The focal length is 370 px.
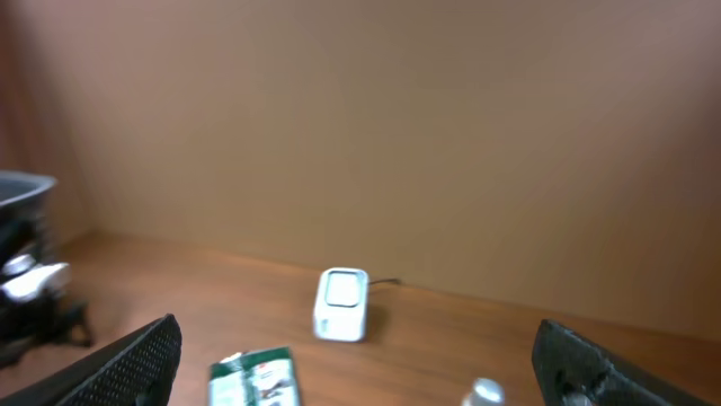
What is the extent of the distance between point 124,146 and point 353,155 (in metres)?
0.607

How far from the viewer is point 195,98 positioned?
80.4 centimetres

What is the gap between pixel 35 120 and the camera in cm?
93.4

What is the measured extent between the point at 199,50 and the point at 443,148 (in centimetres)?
53.6

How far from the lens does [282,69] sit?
72.0 cm

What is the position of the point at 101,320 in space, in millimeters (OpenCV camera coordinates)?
(-512, 238, 727)

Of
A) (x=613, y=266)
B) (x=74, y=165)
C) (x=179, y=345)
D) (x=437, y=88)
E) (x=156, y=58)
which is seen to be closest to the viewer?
(x=179, y=345)

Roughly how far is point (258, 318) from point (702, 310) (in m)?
0.860

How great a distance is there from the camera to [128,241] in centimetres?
100.4

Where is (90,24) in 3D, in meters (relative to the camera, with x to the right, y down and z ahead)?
(-0.587, -0.392, 0.797)

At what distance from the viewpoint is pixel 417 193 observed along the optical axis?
753mm

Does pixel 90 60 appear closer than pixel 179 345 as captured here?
No

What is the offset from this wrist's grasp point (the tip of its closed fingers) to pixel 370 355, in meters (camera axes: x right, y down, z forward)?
(0.024, 0.243, 0.565)

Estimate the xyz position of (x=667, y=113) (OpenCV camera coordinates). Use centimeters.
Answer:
(49.3, -14.1, 57.4)

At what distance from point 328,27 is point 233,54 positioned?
0.211 meters

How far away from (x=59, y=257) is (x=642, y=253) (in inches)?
52.26

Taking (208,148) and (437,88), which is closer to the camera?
(437,88)

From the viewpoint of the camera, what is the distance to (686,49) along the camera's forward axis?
0.534m

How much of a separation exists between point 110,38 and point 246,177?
1.374ft

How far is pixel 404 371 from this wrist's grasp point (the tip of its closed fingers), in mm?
600

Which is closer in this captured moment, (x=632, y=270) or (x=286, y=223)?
(x=632, y=270)

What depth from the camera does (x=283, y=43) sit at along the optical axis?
698mm

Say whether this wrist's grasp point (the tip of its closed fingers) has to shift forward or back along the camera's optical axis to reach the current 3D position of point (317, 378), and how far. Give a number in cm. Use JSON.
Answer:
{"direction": "forward", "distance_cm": 51.8}

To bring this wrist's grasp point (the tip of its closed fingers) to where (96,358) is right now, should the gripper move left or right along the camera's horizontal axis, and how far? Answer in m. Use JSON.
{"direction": "left", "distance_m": 0.050}

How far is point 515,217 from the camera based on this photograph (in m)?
0.716

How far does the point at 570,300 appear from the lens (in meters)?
0.758

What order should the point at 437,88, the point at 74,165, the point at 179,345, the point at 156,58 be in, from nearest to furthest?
the point at 179,345, the point at 437,88, the point at 156,58, the point at 74,165
